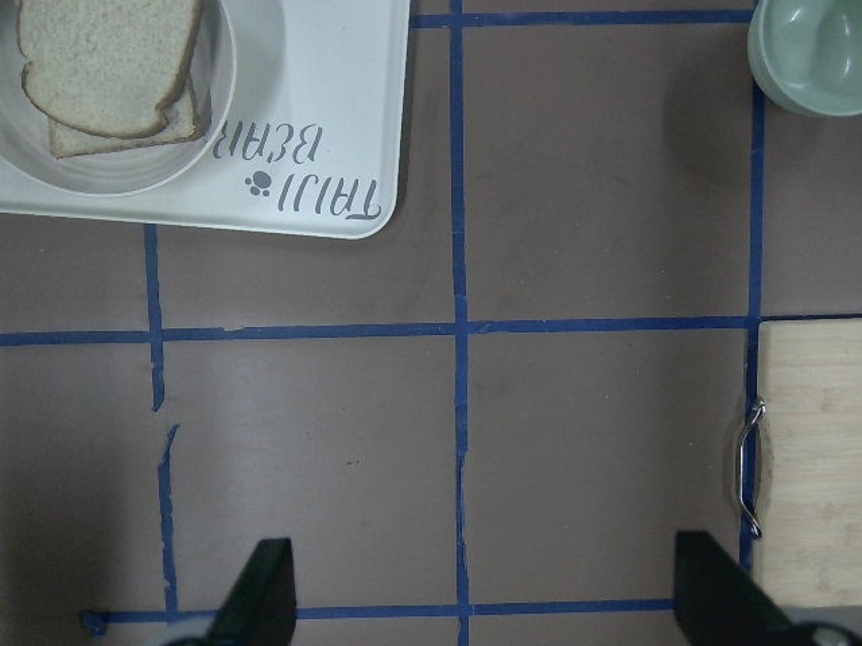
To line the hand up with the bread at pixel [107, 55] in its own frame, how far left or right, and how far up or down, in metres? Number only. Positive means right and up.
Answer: (-0.243, 0.214)
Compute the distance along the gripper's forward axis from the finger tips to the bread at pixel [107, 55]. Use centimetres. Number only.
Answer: 30.3
